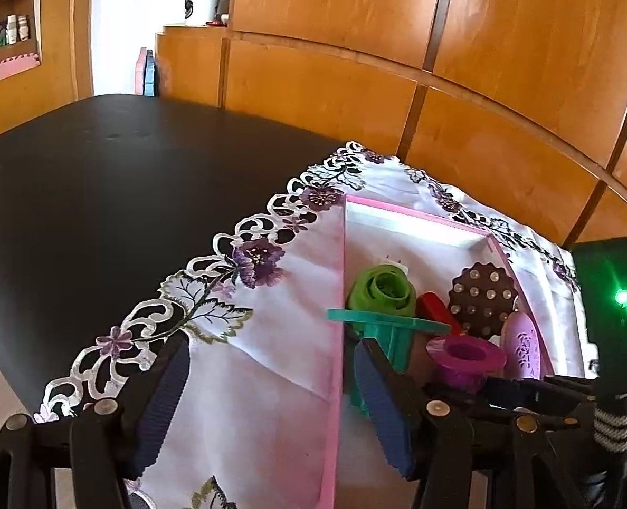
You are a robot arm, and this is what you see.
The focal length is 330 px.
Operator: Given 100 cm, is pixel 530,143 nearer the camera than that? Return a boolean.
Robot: True
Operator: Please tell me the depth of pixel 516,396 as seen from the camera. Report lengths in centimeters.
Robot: ~16.0 cm
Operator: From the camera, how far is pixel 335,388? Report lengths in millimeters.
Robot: ~182 mm
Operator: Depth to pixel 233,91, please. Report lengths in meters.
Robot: ~0.590 m
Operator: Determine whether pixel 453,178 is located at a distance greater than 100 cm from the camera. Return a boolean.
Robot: False
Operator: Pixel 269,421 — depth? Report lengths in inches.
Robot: ~6.8 in
